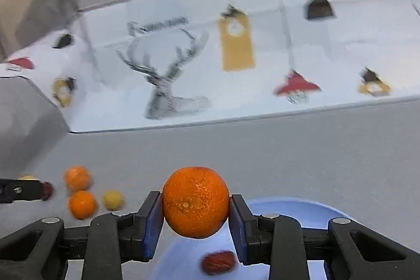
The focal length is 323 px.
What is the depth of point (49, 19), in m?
0.776
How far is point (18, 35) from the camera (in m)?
0.808
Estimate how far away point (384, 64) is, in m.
0.493
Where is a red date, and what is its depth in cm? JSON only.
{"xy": [219, 263], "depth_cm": 27.0}
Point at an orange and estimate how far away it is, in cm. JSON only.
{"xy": [195, 201], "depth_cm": 13.1}
